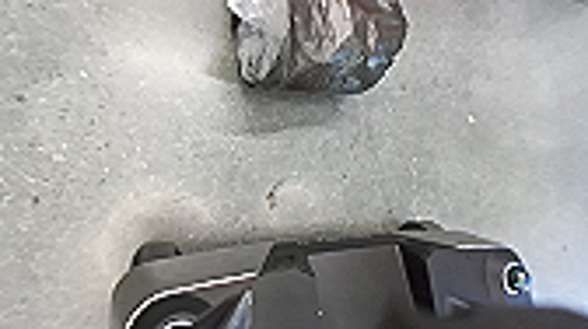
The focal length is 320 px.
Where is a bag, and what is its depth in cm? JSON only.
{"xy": [323, 43], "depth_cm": 55.4}
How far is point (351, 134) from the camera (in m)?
0.811
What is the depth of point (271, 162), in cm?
71.4
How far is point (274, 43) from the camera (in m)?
0.576
